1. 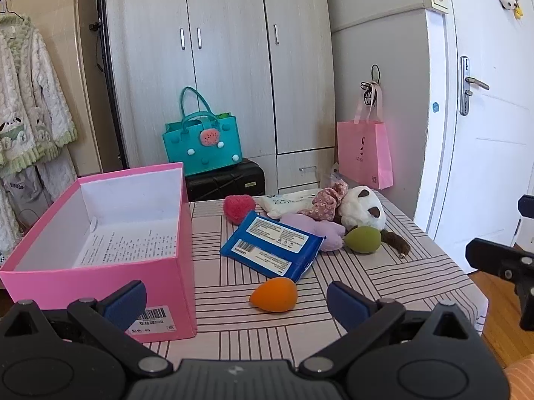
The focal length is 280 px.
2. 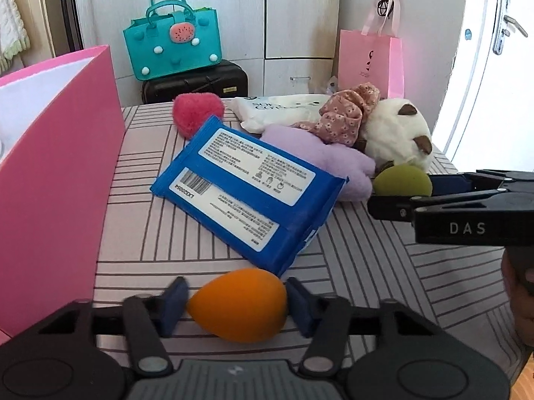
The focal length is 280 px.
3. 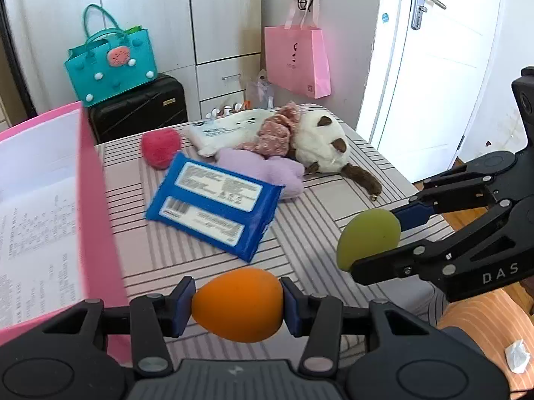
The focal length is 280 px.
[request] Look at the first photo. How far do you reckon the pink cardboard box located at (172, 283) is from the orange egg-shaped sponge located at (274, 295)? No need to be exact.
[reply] Somewhere around 0.12 metres.
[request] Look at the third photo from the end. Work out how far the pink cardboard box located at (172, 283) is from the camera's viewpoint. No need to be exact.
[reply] Somewhere near 0.24 metres.
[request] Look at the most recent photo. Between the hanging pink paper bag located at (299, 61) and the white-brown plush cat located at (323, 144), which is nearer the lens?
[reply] The white-brown plush cat, I think.
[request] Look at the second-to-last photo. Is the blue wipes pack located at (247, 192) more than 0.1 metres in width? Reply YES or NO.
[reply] NO
